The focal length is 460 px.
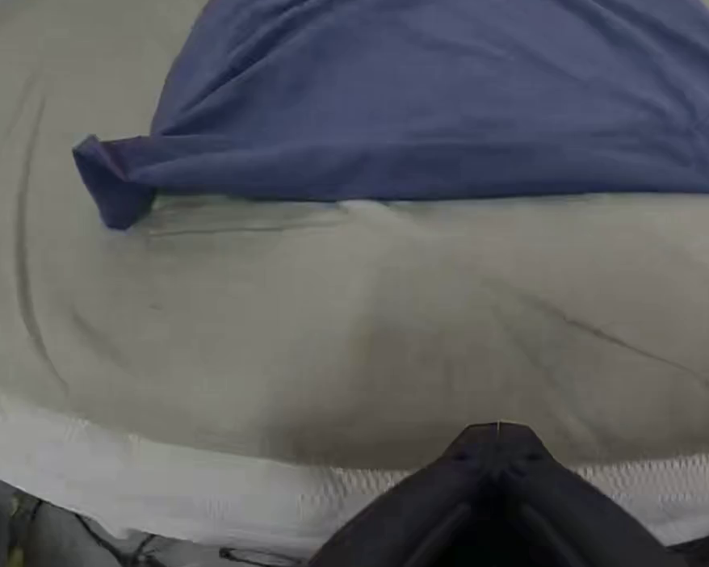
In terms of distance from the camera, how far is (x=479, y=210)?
0.241m

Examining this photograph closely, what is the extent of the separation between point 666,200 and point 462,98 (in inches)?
6.04

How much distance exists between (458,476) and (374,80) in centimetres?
28.5

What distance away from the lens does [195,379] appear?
0.215 meters

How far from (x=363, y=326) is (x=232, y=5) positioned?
372 mm

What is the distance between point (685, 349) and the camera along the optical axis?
0.185 metres

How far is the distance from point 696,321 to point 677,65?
264 mm

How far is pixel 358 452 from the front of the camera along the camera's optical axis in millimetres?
191

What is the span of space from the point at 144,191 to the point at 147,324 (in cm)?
8.3

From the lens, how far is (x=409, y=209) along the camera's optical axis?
246mm

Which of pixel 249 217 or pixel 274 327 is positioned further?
pixel 249 217

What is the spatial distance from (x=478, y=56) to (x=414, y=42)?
0.054m

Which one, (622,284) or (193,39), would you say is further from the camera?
(193,39)

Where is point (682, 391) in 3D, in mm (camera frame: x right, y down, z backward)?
(152, 57, -176)

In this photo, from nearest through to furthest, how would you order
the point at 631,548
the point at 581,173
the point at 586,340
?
the point at 631,548 → the point at 586,340 → the point at 581,173

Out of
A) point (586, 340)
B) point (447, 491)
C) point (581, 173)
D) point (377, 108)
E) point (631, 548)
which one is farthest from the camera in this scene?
point (377, 108)

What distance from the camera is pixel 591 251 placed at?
0.219m

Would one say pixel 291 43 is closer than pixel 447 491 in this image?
No

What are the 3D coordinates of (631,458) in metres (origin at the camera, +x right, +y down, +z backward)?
(0.116, 0.083, -0.169)

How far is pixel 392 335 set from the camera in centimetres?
21.3

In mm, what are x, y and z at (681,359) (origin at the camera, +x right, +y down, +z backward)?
(157, 42, -183)

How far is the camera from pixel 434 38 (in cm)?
34.0

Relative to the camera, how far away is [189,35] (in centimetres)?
37.9
